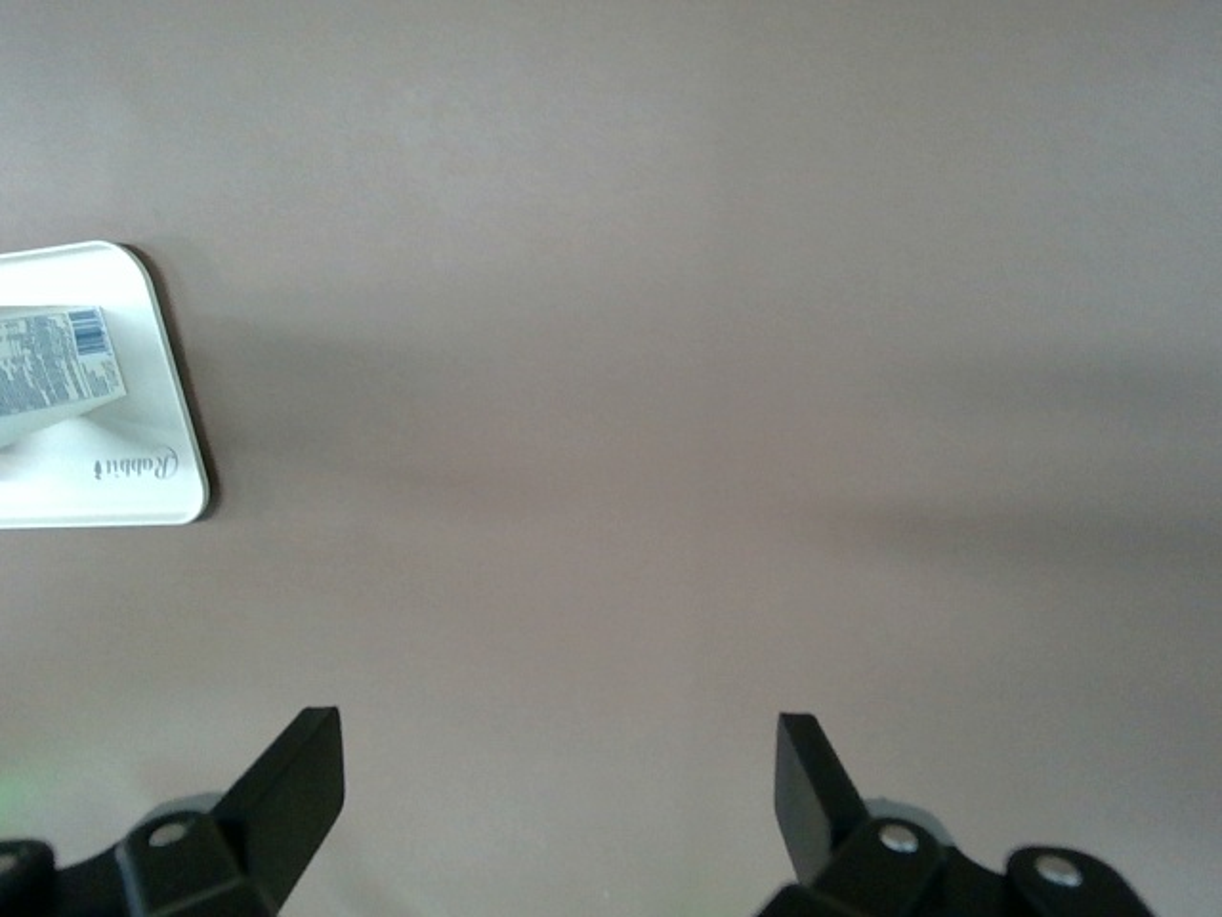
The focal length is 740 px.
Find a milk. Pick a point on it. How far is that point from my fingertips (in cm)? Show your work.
Where the fingertips would meet: pixel (567, 730), depth ≈ 16.4 cm
Milk: pixel (50, 371), depth ≈ 52.6 cm
Ahead = object depth − fingertip depth = 52.6 − 16.4 = 36.2 cm
Right of the fingertips ≈ -39.6 cm
Down from the fingertips ≈ -12.4 cm
Straight-line distance = √(ahead² + right² + down²) = √(36.2² + (-39.6)² + (-12.4)²) = 55.1 cm
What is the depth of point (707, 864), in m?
0.593
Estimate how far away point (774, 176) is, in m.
0.427
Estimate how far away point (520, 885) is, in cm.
64.7
